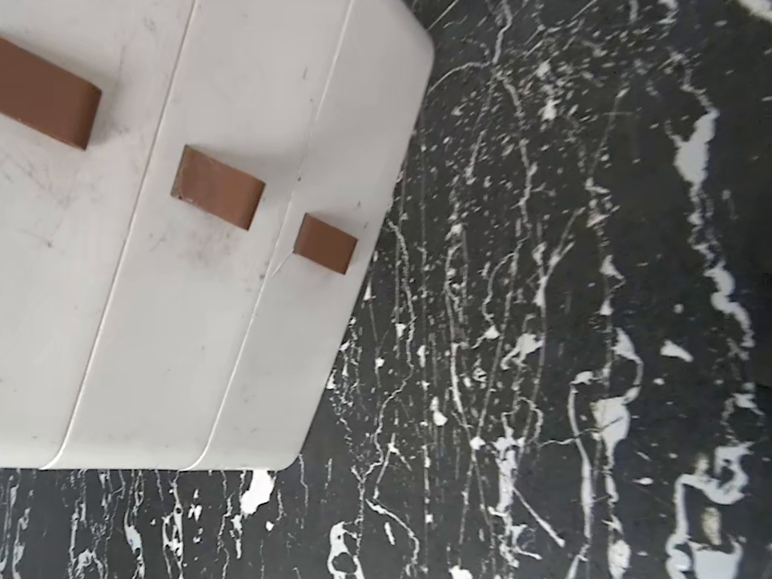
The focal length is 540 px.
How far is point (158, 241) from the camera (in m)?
0.227
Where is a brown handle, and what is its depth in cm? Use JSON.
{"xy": [34, 88], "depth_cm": 17.4}
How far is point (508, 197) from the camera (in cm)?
27.5
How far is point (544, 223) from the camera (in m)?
0.262
